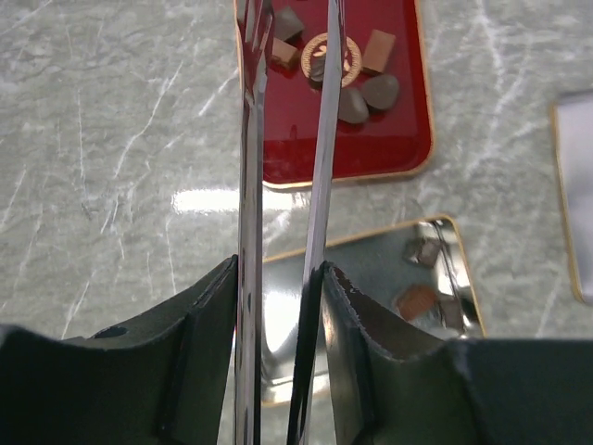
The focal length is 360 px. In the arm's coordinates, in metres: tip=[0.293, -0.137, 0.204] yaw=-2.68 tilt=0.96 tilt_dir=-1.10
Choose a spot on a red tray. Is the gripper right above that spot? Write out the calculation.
Red tray: at (392, 146)
Spot straight below the gripper: (294, 259)
Offset right in the picture ≈ 0.091 m
Offset up in the picture ≈ 0.106 m
Picture right, in the arm's axes = (cos(yaw), sin(yaw)) = (cos(-2.68), sin(-2.68)) = (-0.895, -0.445)
Picture up, in the arm's axes = (-sin(yaw), cos(yaw)) = (0.445, -0.895)
Move = offset right × picture right + offset up × picture up = 0.091 × (-0.895, -0.445) + 0.106 × (0.445, -0.895) = (-0.034, -0.135) m
Goal = tip + move = (0.293, -0.137) + (-0.034, -0.135) = (0.259, -0.272) m
Length of the move = √((-0.034)² + (-0.135)²) = 0.139 m
Lined up (within 0.02 m)? 0.139 ≥ 0.02, so no
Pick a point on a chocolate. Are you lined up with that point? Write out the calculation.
Chocolate: at (375, 57)
Spot straight below the gripper: (294, 259)
Offset right in the picture ≈ 0.073 m
Offset up in the picture ≈ 0.183 m
Picture right, in the arm's axes = (cos(yaw), sin(yaw)) = (cos(-2.68), sin(-2.68)) = (-0.895, -0.445)
Picture up, in the arm's axes = (-sin(yaw), cos(yaw)) = (0.445, -0.895)
Move = offset right × picture right + offset up × picture up = 0.073 × (-0.895, -0.445) + 0.183 × (0.445, -0.895) = (0.016, -0.196) m
Goal = tip + move = (0.293, -0.137) + (0.016, -0.196) = (0.309, -0.333) m
Length of the move = √(0.016² + (-0.196)²) = 0.197 m
Lined up (within 0.02 m)? 0.197 ≥ 0.02, so no
